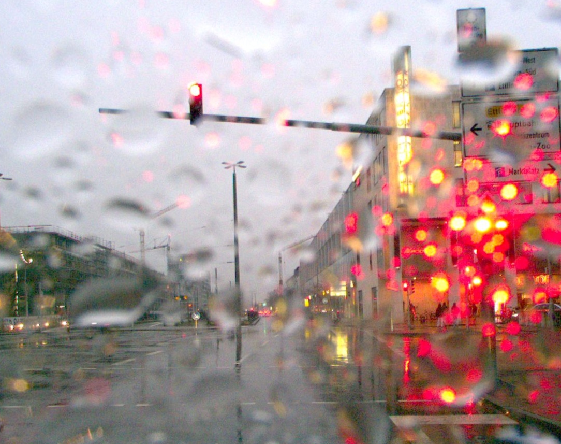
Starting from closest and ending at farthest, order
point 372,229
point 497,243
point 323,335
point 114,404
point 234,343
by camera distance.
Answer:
point 114,404 < point 234,343 < point 497,243 < point 372,229 < point 323,335

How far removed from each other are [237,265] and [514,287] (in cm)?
2483

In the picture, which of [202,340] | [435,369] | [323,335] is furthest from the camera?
[323,335]

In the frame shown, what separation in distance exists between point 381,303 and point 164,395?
43.9m

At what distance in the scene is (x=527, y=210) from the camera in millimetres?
45330

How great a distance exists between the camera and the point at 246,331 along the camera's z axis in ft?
170

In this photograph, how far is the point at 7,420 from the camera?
22.1 ft

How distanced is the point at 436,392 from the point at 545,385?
6.31 feet

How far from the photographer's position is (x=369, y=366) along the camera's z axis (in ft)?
177

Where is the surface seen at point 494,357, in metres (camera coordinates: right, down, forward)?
(5.77, 3.58, 13.06)

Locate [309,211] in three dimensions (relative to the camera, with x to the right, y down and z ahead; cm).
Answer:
(331, -90, 5706)

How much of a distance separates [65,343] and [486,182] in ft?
128

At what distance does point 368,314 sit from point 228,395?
48.9m

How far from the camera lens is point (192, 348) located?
126ft

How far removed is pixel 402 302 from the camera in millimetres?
44329

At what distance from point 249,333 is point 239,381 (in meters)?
42.9

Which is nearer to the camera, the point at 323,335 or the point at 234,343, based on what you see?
the point at 234,343

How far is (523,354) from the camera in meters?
13.4

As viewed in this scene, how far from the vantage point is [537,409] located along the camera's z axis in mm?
6584

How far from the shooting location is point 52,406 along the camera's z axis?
24.6 ft

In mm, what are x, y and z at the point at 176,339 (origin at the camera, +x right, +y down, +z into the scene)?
(-8109, 9109, 38406)

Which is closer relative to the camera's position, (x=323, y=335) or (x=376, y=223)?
(x=376, y=223)

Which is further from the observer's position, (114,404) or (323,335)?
(323,335)
